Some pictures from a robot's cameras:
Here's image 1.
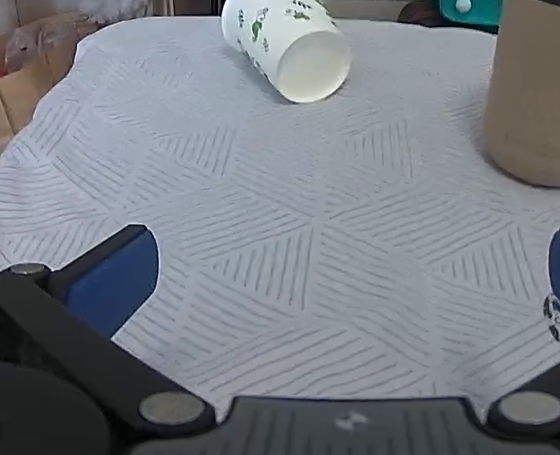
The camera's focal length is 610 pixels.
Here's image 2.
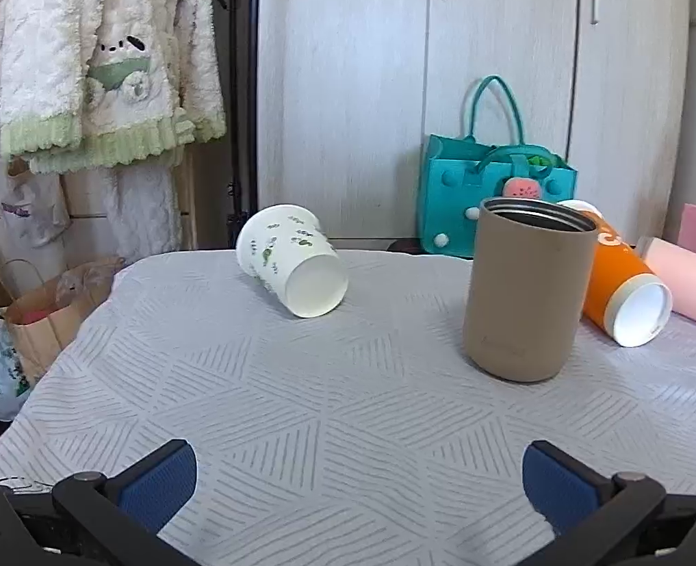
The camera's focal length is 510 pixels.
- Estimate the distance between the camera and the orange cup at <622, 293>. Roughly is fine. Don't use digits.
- Thirty-four centimetres
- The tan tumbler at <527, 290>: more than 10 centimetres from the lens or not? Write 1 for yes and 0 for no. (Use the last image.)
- 1
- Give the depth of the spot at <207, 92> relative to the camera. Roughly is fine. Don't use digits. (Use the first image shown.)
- Thirty-nine centimetres
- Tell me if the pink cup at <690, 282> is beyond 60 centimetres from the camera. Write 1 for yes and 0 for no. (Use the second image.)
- 0
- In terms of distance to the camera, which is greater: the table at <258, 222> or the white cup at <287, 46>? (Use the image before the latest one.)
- The white cup
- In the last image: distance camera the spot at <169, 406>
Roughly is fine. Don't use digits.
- Twenty-seven centimetres
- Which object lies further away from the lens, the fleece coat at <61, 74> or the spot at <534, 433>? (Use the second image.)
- The fleece coat at <61, 74>
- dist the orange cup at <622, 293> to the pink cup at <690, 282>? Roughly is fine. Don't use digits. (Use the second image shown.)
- Thirteen centimetres
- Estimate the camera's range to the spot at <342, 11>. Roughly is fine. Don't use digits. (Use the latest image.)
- Ninety-four centimetres
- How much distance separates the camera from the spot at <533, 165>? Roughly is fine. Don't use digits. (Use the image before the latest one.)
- Thirty-one centimetres
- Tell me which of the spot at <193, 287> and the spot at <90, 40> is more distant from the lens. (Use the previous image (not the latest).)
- The spot at <90, 40>
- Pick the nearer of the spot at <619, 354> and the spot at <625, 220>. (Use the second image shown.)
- The spot at <619, 354>
